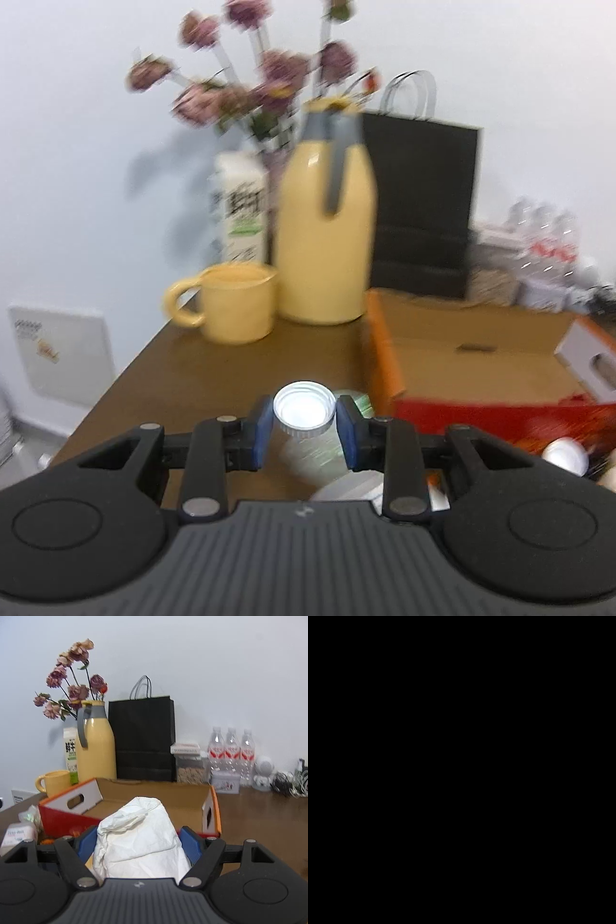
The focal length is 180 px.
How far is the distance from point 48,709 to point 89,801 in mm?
423

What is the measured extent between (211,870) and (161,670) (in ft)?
2.552

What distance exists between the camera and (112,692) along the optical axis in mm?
755

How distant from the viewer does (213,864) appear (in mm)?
66

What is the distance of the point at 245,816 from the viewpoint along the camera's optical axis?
412 millimetres

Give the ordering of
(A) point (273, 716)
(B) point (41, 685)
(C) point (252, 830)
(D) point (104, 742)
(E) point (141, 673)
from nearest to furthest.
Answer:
1. (C) point (252, 830)
2. (D) point (104, 742)
3. (A) point (273, 716)
4. (E) point (141, 673)
5. (B) point (41, 685)

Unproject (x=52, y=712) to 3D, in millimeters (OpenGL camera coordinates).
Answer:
(-388, 233, -597)

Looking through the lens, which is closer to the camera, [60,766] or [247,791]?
[247,791]

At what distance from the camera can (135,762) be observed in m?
0.676

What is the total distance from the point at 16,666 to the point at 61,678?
32.77 inches

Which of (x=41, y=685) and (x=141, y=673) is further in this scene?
(x=41, y=685)

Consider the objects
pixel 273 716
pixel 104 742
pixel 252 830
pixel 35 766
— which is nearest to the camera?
pixel 252 830

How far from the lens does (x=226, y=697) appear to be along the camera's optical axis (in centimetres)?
64.9

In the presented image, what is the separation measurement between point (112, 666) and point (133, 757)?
45.5 cm

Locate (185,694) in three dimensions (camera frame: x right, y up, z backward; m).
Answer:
(0.134, 0.311, -0.687)

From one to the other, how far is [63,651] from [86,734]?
67.0cm

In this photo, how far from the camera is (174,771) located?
0.661m

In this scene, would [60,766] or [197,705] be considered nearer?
[197,705]

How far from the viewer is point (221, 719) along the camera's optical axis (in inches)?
26.50

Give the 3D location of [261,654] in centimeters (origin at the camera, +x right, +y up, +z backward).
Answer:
(47.2, 51.2, -55.6)

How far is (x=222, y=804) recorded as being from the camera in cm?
49.4

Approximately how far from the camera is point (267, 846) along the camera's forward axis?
0.923ft

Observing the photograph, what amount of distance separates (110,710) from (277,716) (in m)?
0.691
